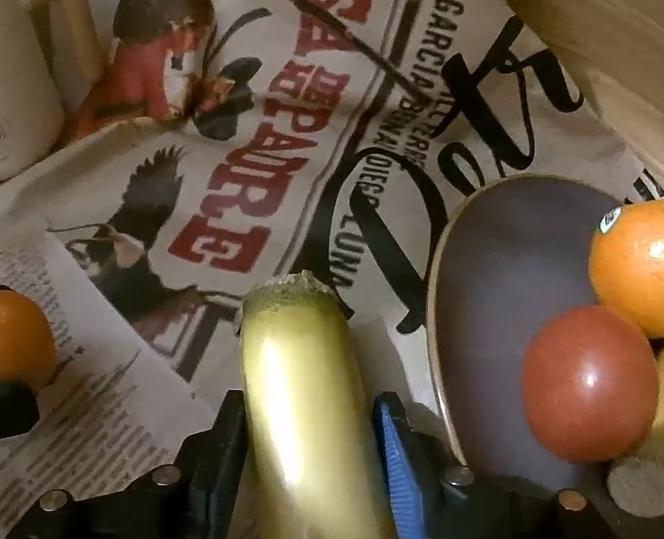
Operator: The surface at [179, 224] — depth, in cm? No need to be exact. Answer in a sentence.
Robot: The surface at [179, 224] sits 16 centimeters from the camera.
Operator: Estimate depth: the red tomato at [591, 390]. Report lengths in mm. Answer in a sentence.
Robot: The range from the camera to the red tomato at [591, 390] is 86 millimeters.
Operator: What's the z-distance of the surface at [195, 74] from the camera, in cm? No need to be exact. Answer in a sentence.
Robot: The camera is separated from the surface at [195, 74] by 19 centimeters.
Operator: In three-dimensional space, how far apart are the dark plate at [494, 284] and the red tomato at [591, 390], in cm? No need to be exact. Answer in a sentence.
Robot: The direct distance between the dark plate at [494, 284] and the red tomato at [591, 390] works out to 6 centimeters.
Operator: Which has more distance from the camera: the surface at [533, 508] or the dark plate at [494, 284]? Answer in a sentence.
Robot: For the dark plate at [494, 284] versus the surface at [533, 508], the deeper object is the dark plate at [494, 284].
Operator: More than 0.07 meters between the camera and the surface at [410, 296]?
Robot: Yes.
